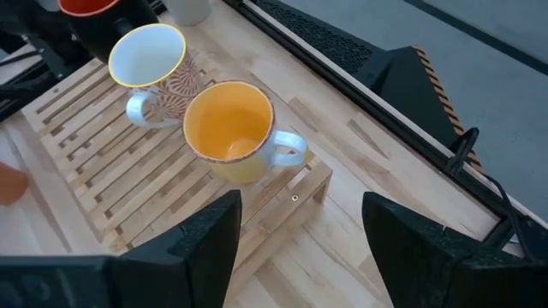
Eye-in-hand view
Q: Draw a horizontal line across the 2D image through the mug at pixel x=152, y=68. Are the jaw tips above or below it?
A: below
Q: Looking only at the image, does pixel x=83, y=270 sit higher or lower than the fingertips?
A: lower
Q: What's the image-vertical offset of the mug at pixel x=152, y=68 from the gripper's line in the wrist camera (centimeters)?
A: up: 3.8
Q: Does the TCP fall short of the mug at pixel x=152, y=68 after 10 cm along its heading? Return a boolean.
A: true
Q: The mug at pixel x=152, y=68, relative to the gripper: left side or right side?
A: left
